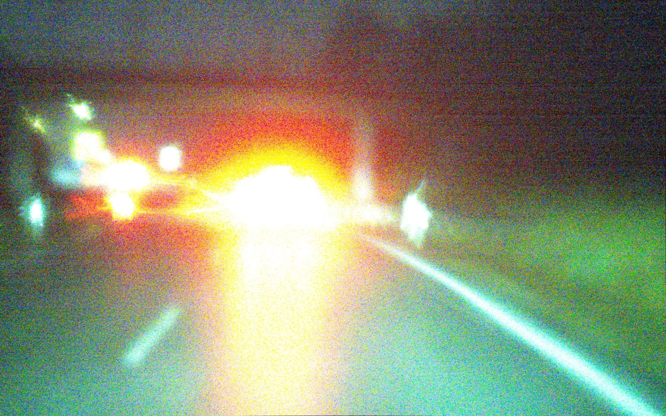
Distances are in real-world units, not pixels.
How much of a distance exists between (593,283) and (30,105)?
33497 mm

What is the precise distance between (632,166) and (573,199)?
9.62ft

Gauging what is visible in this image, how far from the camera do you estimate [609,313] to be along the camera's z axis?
14.7m

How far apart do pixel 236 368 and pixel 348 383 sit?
125 cm

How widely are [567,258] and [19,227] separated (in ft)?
55.6

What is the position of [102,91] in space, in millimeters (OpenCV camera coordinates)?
(-9202, -4498, 47827)

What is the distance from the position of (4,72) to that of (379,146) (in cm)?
2127

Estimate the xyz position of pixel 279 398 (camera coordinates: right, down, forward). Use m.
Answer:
(-0.36, 1.36, 8.35)

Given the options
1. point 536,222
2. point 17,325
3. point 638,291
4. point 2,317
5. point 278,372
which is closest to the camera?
point 278,372

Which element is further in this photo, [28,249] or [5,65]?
[5,65]

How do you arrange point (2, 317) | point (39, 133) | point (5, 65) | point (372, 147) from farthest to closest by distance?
point (372, 147) > point (39, 133) > point (5, 65) > point (2, 317)

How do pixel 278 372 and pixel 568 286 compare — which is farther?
pixel 568 286

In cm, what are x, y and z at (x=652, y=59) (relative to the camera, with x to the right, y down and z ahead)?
(708, -315, 2616)

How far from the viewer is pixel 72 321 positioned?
1351cm

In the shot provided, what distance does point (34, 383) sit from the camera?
30.2 feet

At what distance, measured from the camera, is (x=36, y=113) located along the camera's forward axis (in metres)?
48.2

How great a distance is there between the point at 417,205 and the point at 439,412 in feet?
73.5

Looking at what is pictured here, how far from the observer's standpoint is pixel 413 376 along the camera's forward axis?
9.52 meters

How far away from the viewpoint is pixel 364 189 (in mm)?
59909

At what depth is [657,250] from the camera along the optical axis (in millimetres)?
19757

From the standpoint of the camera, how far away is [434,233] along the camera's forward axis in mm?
30479

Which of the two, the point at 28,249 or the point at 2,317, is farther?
the point at 28,249

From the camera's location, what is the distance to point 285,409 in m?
8.09
